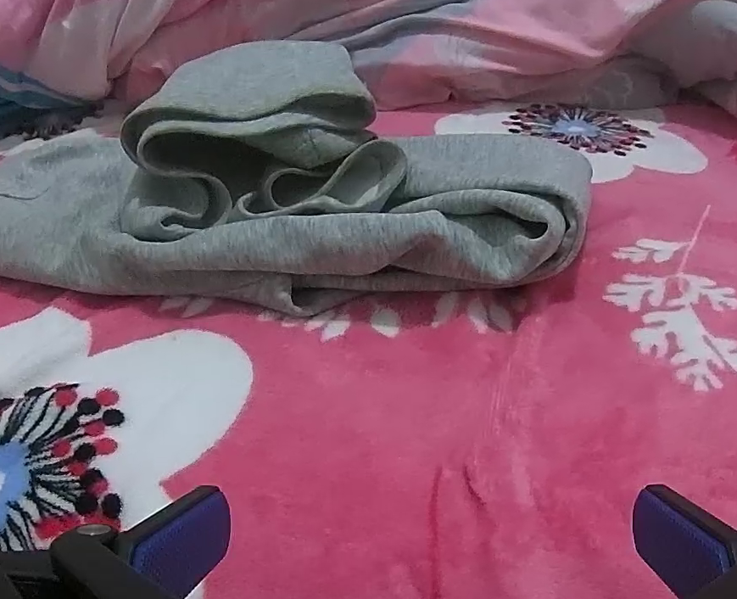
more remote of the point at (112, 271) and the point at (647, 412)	the point at (112, 271)
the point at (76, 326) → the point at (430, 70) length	41 cm
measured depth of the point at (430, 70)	57 cm
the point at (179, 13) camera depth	57 cm
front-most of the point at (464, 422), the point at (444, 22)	the point at (464, 422)
